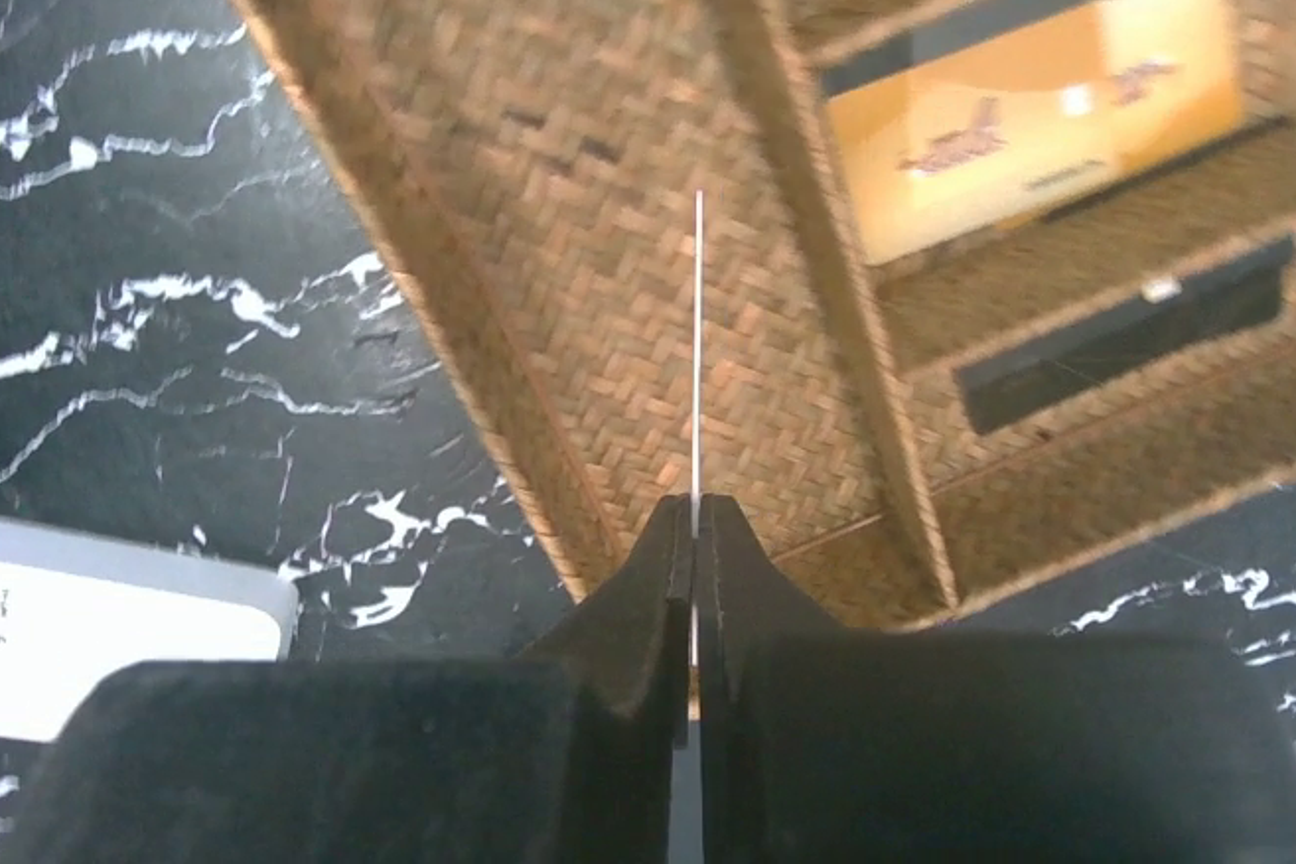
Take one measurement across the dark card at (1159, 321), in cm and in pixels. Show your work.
Physical span ≈ 11.8 cm
Edge pixels: (963, 400), (1286, 271)
Span in pixels = sqrt((1286 - 963)^2 + (400 - 271)^2) = 348 px
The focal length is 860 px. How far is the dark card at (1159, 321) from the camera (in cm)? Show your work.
Distance = focal length * physical span / span in pixels = 860 * 11.8 / 348 = 29.2 cm
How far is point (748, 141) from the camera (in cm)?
25.3
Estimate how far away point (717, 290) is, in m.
0.27
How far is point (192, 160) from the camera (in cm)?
23.7
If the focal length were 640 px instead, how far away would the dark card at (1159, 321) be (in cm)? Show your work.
Distance = focal length * physical span / span in pixels = 640 * 11.8 / 348 = 21.7 cm
